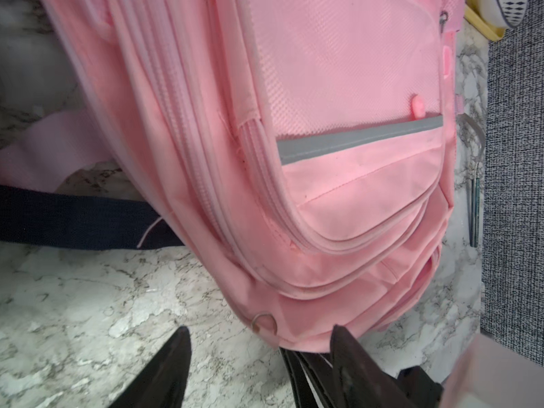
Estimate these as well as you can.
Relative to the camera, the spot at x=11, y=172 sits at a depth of 0.091 meters.
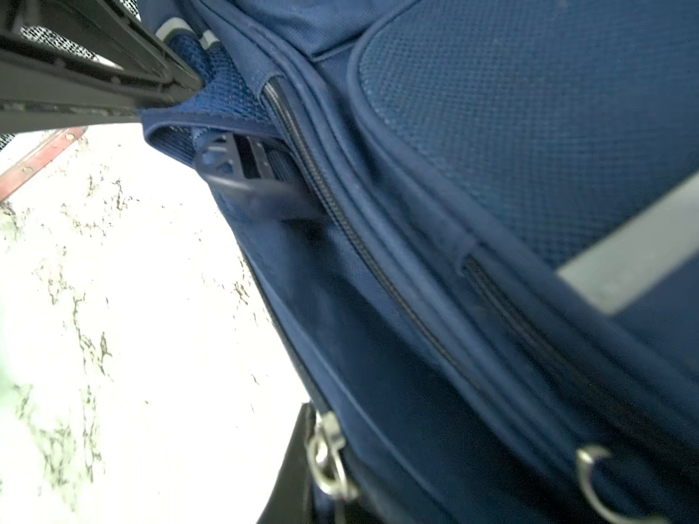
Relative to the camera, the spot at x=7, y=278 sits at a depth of 0.206 meters.
